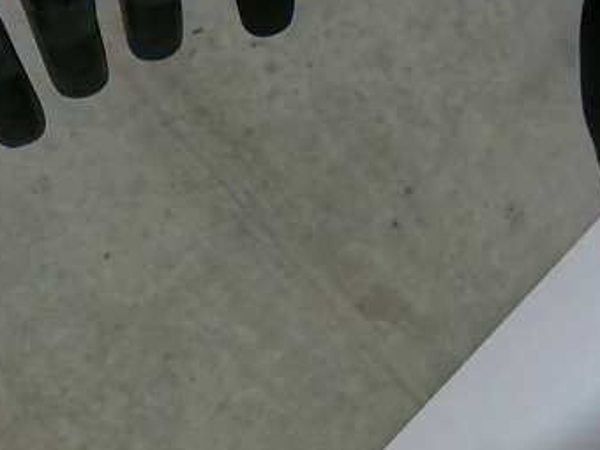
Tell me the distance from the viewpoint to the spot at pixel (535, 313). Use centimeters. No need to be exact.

67 centimeters.

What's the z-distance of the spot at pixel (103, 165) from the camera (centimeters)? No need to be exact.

Depth: 65 centimeters.

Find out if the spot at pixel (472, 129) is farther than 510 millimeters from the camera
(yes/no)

yes

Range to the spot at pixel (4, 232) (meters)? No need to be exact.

Looks like 0.62 meters.

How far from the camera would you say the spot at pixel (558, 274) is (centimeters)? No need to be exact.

The depth is 72 centimeters.

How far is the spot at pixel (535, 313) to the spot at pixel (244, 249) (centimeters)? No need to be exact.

Estimated: 29 centimeters.

